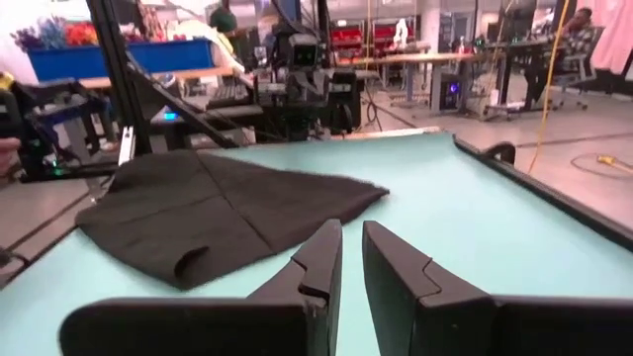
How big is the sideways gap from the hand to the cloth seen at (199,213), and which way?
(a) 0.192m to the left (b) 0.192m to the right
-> a
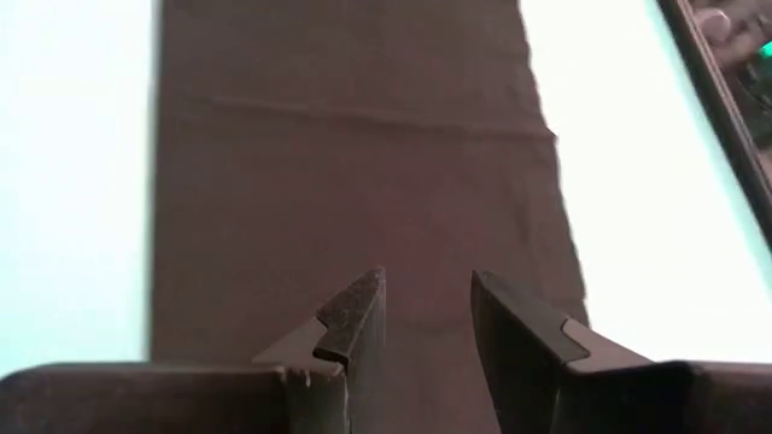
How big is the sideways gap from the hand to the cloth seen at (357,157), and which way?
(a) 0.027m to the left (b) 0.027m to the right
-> a
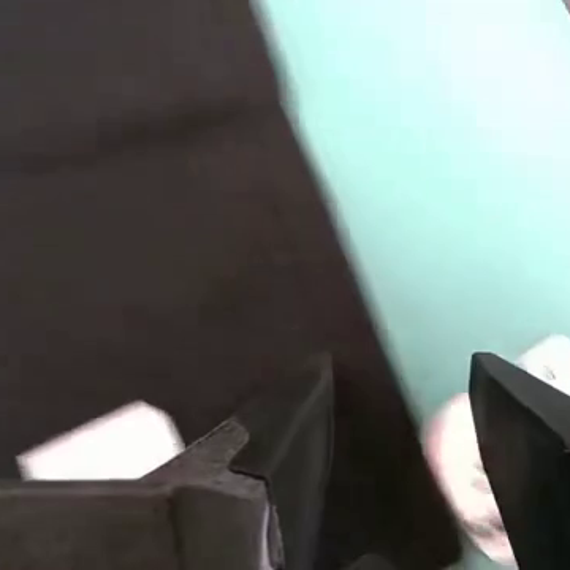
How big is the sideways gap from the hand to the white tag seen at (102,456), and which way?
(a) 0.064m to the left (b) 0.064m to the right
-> a
